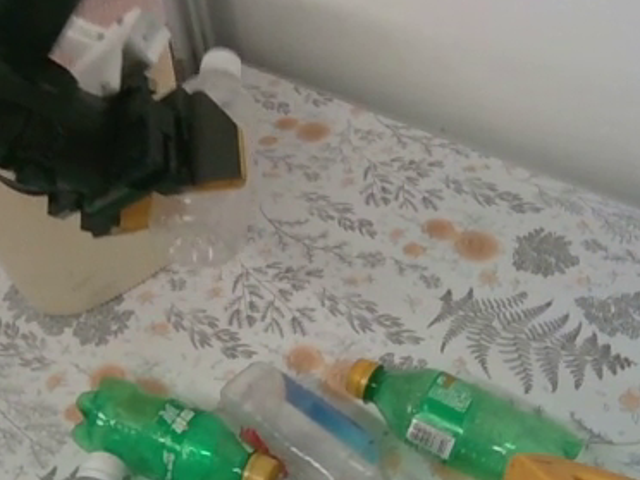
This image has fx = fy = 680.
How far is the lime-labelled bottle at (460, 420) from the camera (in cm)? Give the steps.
Physical size: about 5.5 cm
Opposite edges: (442, 459), (477, 386)
Size in the image = sqrt((477 - 442)^2 + (459 - 386)^2) = 81 px
Depth = focal length * physical size / size in the image = 680 * 5.5 / 81 = 46.2 cm
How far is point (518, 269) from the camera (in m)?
0.61
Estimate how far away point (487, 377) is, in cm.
53.7
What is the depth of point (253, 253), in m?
0.69
